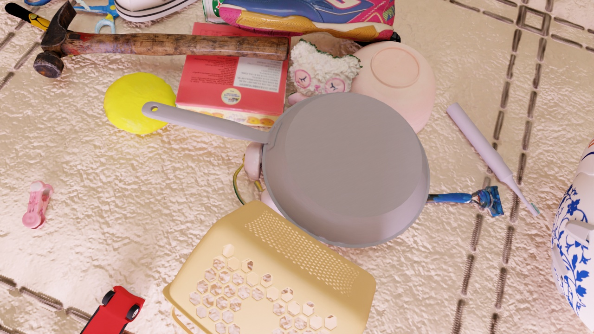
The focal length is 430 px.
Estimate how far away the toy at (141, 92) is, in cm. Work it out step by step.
Edges: (103, 104), (175, 104)
Real size across the view ~ 9.6 cm
Size in the image = 175 - 103 = 72 px
Distance from the camera = focal length * real size / size in the image = 430 * 9.6 / 72 = 57.3 cm
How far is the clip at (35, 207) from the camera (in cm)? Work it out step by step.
Edges: (43, 182), (30, 228)
Real size across the view ~ 5.7 cm
Size in the image = sqrt((43 - 30)**2 + (228 - 182)**2) = 48 px
Distance from the camera = focal length * real size / size in the image = 430 * 5.7 / 48 = 51.1 cm
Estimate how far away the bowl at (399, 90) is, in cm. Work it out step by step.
Edges: (353, 54), (433, 104)
Real size across the view ~ 13.2 cm
Size in the image = sqrt((433 - 353)**2 + (104 - 54)**2) = 94 px
Distance from the camera = focal length * real size / size in the image = 430 * 13.2 / 94 = 60.4 cm
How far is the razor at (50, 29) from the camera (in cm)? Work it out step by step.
Edges: (6, 11), (75, 11)
Real size across the view ~ 10.1 cm
Size in the image = 75 - 6 = 69 px
Distance from the camera = focal length * real size / size in the image = 430 * 10.1 / 69 = 62.9 cm
